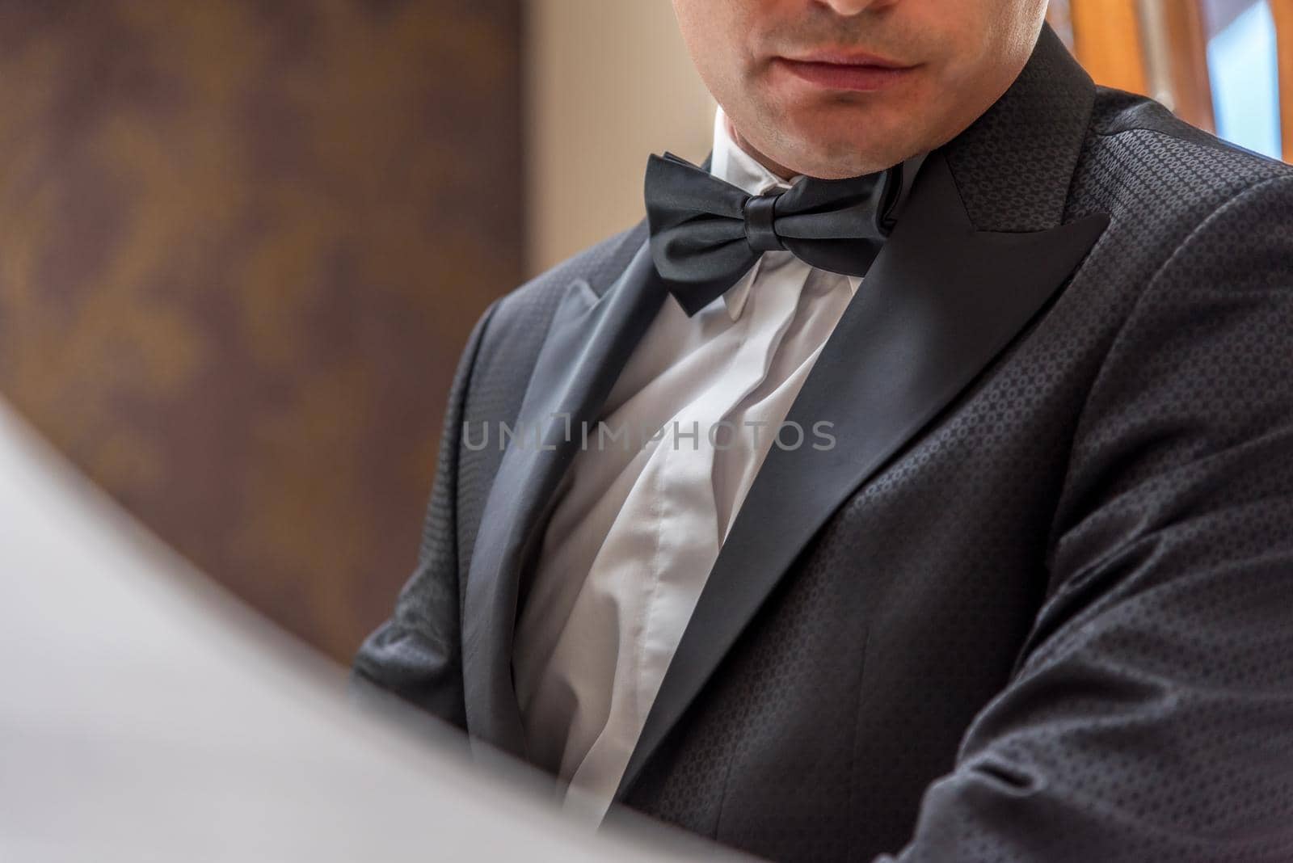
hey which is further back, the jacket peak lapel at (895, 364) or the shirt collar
shirt collar

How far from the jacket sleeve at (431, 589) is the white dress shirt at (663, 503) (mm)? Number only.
183

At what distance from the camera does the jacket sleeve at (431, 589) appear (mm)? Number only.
1018

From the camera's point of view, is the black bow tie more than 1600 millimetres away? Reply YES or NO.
NO

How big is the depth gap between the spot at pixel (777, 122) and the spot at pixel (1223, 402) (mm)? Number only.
127

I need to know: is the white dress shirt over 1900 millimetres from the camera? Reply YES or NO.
NO

